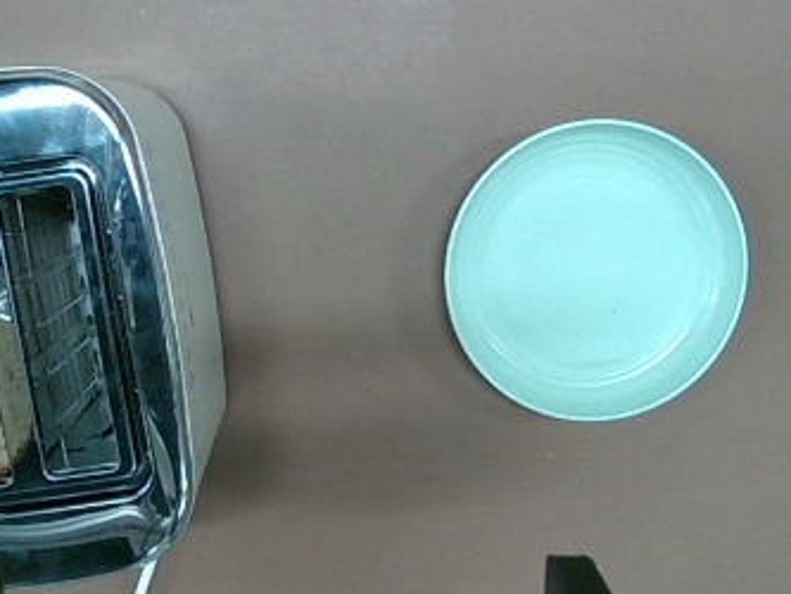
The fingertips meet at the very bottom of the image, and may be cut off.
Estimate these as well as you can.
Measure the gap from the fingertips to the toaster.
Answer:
28.6cm.
